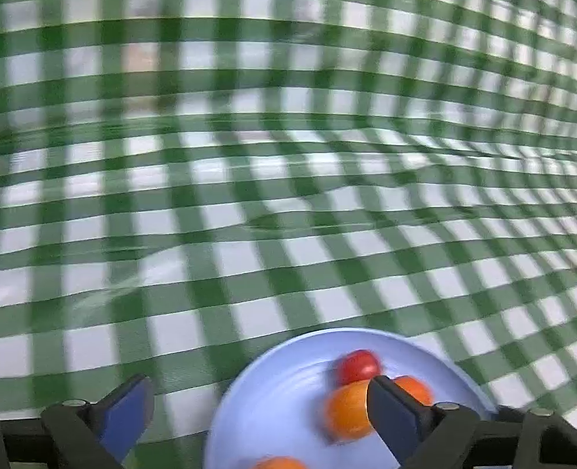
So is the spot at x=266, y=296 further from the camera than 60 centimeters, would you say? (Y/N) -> N
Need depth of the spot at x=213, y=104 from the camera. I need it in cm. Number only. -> 46.7
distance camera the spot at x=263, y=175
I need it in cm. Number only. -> 42.7
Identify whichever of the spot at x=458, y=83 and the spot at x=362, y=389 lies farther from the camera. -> spot at x=458, y=83
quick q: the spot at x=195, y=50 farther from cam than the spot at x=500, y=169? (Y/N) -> N
